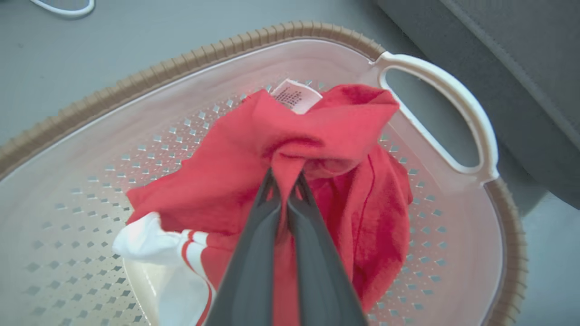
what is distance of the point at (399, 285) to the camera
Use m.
0.175 metres
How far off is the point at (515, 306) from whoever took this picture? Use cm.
11.1 centimetres
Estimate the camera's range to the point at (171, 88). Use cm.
14.5 centimetres
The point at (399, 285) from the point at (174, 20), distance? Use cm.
45.1 centimetres
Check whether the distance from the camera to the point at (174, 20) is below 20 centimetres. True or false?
False
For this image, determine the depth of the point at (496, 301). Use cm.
12.0 centimetres
